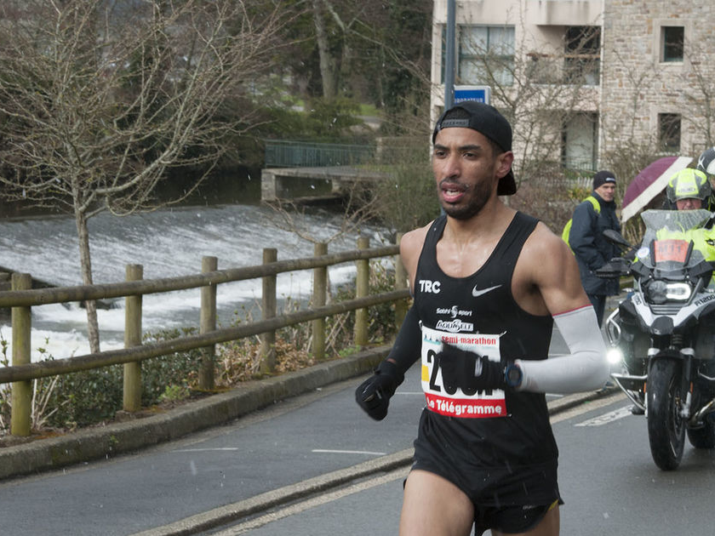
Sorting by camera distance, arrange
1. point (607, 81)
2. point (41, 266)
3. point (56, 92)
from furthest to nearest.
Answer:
point (607, 81) → point (41, 266) → point (56, 92)

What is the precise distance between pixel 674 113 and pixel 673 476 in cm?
4615

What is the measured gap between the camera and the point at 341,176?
50685 millimetres

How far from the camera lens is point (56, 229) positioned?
120 feet

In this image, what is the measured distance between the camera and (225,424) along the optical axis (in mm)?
10166

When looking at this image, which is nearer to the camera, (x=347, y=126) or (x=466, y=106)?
(x=466, y=106)

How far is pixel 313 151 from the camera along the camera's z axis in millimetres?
57365

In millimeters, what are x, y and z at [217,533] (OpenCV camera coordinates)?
(-714, 1352, 6727)

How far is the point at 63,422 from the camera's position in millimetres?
9465

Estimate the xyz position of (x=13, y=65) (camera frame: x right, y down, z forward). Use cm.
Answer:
(-452, -266, 1732)

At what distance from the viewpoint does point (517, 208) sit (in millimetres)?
26925

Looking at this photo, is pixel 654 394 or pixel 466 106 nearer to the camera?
pixel 466 106

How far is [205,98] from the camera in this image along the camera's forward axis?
1596 centimetres

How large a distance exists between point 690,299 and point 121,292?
3854 mm

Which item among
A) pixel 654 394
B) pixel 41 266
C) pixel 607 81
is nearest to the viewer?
pixel 654 394

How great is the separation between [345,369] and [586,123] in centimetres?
3996

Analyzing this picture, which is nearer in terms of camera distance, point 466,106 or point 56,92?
point 466,106

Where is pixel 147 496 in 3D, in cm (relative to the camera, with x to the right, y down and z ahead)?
(-117, 128, 736)

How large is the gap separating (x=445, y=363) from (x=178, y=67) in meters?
18.9

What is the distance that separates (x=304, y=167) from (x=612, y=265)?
4809 centimetres

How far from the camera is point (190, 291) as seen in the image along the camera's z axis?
31.2 metres

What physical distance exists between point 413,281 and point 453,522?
31.8 inches

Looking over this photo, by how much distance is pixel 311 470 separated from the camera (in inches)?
325
